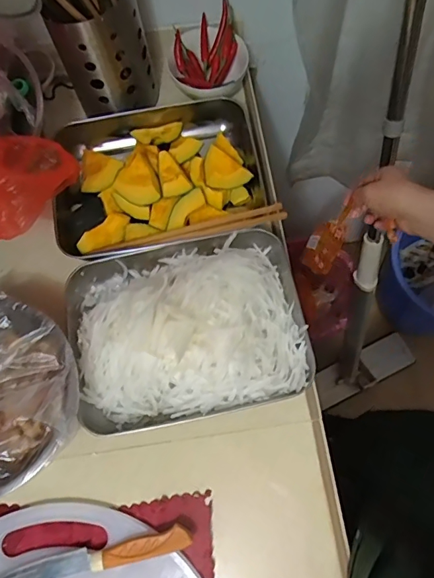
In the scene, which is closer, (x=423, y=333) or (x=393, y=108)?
(x=393, y=108)

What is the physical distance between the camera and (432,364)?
131.3 cm

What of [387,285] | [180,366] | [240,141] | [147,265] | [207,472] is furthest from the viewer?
[387,285]

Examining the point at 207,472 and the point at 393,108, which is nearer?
the point at 393,108

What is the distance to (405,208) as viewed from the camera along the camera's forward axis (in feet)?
1.606

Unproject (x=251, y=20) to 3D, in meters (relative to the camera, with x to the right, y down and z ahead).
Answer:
(0.051, -0.396, 0.653)

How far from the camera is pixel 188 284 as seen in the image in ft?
1.579

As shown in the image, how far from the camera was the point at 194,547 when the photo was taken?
0.449 metres

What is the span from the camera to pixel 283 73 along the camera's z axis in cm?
73.0

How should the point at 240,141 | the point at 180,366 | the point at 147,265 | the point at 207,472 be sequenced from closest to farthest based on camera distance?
the point at 180,366 → the point at 147,265 → the point at 240,141 → the point at 207,472

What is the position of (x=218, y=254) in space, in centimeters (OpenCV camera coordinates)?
(0.2, -4.1, 52.7)

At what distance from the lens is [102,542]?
0.452m

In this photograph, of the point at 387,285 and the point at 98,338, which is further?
the point at 387,285

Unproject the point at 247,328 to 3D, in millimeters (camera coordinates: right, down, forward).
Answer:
(33, 42, 479)

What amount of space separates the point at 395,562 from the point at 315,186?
83.7 cm

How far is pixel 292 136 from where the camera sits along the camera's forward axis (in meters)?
0.887

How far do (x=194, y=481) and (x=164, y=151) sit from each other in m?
0.482

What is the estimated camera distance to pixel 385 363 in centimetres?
129.2

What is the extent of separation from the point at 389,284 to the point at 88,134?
956 millimetres

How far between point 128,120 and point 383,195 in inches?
13.66

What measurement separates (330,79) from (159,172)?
366mm

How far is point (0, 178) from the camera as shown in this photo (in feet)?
1.354

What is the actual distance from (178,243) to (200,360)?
14.4 cm
